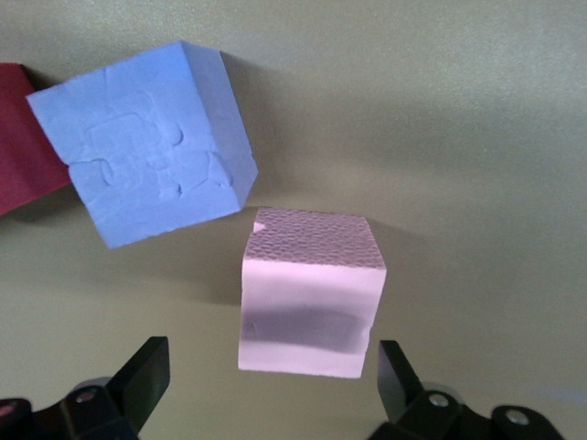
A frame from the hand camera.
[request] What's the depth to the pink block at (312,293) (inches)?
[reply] 5.9 in
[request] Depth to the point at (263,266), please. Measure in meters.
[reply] 0.146 m
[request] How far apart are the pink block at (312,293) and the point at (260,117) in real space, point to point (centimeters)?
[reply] 9.2 cm
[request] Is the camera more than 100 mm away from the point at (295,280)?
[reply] yes
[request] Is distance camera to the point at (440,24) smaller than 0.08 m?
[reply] no
